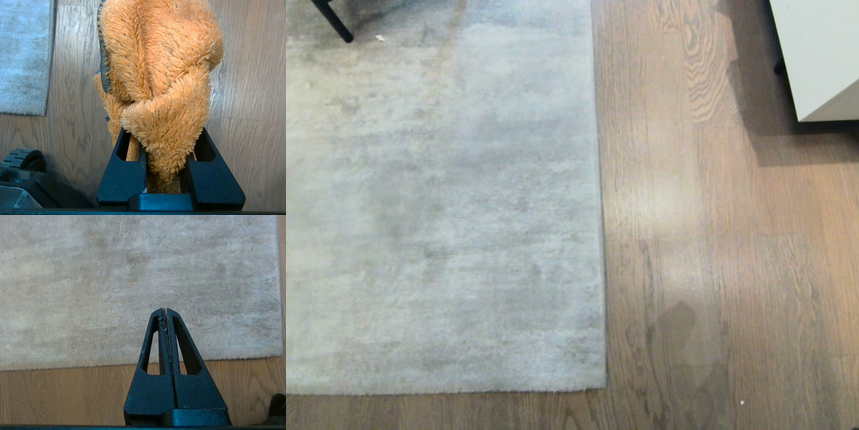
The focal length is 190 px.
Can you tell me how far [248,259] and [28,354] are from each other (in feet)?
2.526

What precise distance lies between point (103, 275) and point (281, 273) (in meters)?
0.554

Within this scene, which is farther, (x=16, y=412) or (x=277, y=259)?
(x=16, y=412)

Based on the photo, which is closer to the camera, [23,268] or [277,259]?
[277,259]

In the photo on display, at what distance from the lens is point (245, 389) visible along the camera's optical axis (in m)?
0.568

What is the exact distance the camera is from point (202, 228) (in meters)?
0.590

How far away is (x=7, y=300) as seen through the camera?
646 mm

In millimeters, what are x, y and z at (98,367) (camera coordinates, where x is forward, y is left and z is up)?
(617, 144, -146)

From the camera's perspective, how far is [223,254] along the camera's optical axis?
22.91 inches

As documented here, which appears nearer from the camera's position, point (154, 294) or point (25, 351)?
point (154, 294)

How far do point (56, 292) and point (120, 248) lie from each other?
25.1 cm

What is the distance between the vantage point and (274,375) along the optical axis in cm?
56.1

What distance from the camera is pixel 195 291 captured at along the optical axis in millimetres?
586

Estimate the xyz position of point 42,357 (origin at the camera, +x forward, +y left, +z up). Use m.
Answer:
(0.633, 0.334, -0.116)

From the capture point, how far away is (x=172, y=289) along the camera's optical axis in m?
0.593

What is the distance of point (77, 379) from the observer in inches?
24.66

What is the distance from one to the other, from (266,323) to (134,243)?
47.4cm

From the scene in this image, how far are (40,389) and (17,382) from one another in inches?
3.20

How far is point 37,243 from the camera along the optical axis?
638 mm

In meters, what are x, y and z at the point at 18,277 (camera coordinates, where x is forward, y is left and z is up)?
(0.643, 0.416, 0.150)

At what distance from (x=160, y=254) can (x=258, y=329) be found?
14.97 inches
